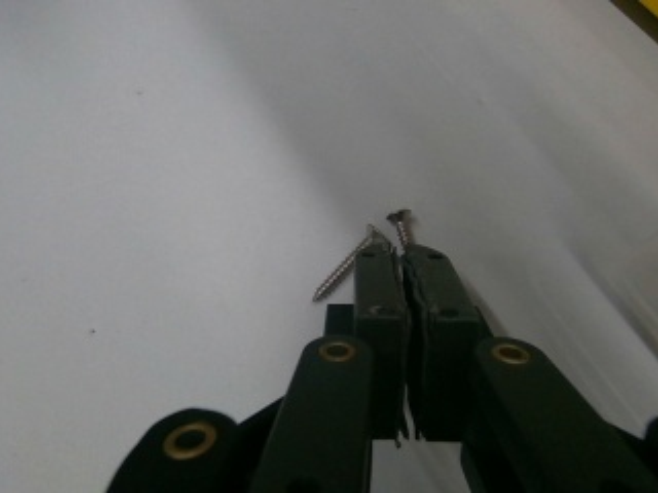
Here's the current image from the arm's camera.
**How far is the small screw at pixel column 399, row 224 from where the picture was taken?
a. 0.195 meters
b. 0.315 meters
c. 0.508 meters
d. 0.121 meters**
d.

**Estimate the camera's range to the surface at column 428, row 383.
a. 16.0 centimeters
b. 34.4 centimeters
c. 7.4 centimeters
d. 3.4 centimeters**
c.

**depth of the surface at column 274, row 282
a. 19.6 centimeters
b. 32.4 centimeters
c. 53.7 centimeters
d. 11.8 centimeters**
d.

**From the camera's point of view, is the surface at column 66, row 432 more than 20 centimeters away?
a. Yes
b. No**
b.

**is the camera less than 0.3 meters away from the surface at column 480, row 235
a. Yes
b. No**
a.

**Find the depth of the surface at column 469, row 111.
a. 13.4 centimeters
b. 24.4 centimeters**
a.

